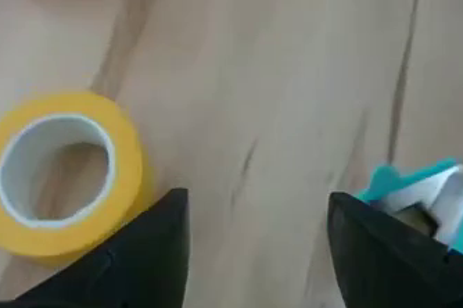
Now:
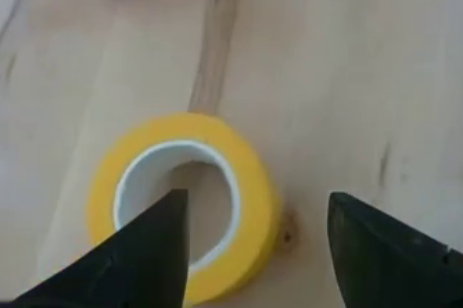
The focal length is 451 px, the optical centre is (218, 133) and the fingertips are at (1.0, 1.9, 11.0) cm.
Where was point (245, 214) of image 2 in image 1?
[117, 183]
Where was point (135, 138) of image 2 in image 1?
[29, 108]
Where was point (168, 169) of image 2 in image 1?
[58, 146]
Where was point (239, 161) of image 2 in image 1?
[121, 139]
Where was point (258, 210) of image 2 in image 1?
[130, 176]
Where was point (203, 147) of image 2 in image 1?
[91, 123]
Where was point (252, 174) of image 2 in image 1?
[130, 150]
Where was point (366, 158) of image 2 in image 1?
[234, 152]
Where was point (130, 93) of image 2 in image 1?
[35, 78]
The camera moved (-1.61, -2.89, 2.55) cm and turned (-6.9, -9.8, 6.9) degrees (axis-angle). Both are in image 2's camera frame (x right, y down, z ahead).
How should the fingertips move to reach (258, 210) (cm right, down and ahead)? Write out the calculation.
Same point in image 1: (130, 176)
Lens distortion: small
With the camera's turn undone = (130, 176) rotated by (6.9, 9.8, -6.9) degrees = (211, 127)
Parallax in y = 127 - 210 = -83 px
Pixels from centre = 127 - 133 = -6 px
Depth = (focal length * move down - pixels from centre * move ahead) / parallax = (451 * (-2.89) - (-6) * 2.55) / (-83) = (-1303.39 - (-15.3)) / (-83) = -1288.09 / (-83) = 15.5 cm
Right of the camera = (x - centre x) * depth / focal length = (258 - 218) * 15.5 / 451 = 1.4 cm
Down from the camera = (y - centre y) * depth / focal length = (210 - 133) * 15.5 / 451 = 2.6 cm
From the fingertips = (right, down, depth) - fingertips = (1.4, 2.6, 15.5) - (1.0, 1.9, 11.0) = (0.4, 0.7, 4.5) cm
Between the fingers? no
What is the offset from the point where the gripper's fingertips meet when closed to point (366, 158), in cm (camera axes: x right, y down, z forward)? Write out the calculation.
Same point in image 1: (234, 152)
Lens distortion: small
With the camera's turn undone = (234, 152) rotated by (6.9, 9.8, -6.9) degrees = (311, 91)
Parallax in y = 91 - 158 = -67 px
Pixels from centre = 91 - 133 = -42 px
Depth = (focal length * move down - pixels from centre * move ahead) / parallax = (451 * (-2.89) - (-42) * 2.55) / (-67) = (-1303.39 - (-107.1)) / (-67) = -1196.29 / (-67) = 17.9 cm
Right of the camera = (x - centre x) * depth / focal length = (366 - 218) * 17.9 / 451 = 5.9 cm
Down from the camera = (y - centre y) * depth / focal length = (158 - 133) * 17.9 / 451 = 1.0 cm
From the fingertips = (right, down, depth) - fingertips = (5.9, 1.0, 17.9) - (1.0, 1.9, 11.0) = (4.9, -0.9, 6.9) cm
Between the fingers? no
